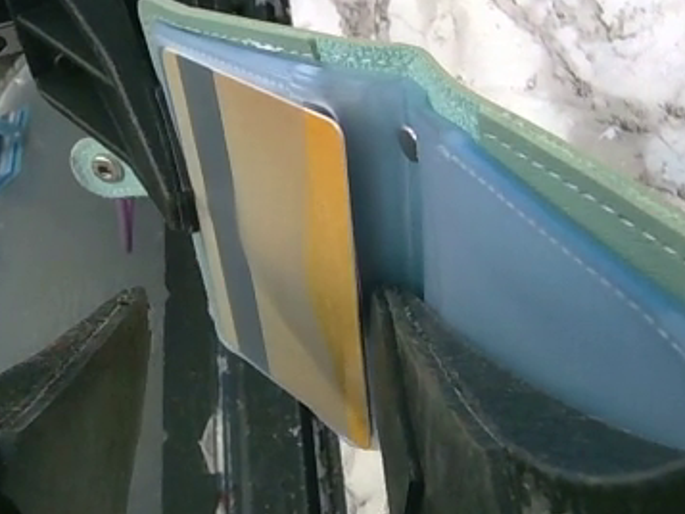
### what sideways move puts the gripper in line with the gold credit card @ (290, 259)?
Right 0.2 in

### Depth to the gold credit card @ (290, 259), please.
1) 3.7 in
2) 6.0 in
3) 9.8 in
2

